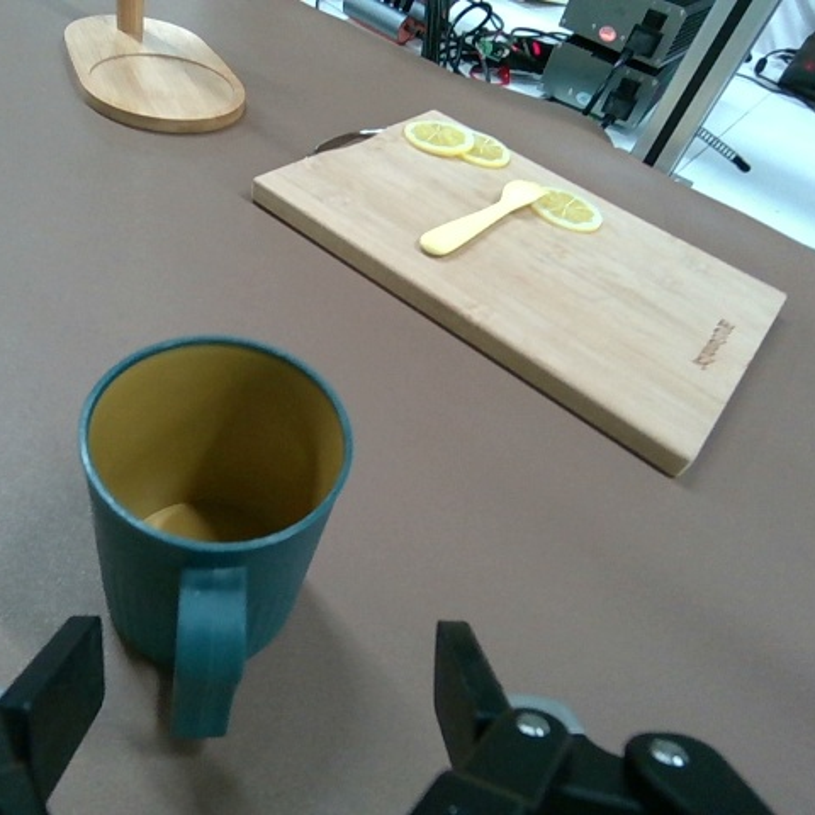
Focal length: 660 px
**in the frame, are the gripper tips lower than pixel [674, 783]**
No.

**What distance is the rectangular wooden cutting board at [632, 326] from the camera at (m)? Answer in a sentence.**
Its depth is about 0.420 meters.

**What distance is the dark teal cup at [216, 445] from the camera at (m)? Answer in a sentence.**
Its depth is about 0.264 meters.

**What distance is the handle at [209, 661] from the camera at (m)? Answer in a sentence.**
Its depth is about 0.171 meters.

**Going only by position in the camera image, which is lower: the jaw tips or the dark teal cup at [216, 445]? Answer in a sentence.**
In the camera image, the jaw tips appear lower than the dark teal cup at [216, 445].

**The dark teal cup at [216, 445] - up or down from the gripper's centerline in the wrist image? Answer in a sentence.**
It's up.

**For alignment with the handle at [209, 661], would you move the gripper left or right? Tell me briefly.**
From what I can see, left.

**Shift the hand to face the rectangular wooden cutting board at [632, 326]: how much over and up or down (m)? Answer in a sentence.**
Move the gripper 0.216 meters to the right and 0.096 meters up.

